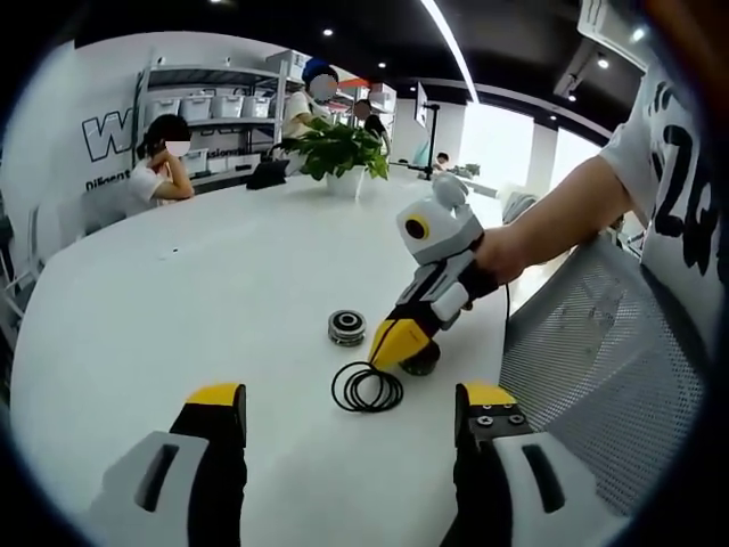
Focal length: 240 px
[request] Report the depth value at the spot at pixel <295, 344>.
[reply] About 24.4 cm
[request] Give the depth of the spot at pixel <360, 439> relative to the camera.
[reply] About 16.2 cm
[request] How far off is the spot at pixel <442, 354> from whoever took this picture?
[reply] About 25.0 cm
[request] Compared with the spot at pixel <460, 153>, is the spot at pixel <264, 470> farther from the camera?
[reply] No
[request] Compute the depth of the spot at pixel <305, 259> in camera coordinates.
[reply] About 41.4 cm
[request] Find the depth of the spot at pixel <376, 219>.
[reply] About 66.1 cm
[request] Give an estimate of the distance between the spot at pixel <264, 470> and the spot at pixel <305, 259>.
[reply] About 33.8 cm
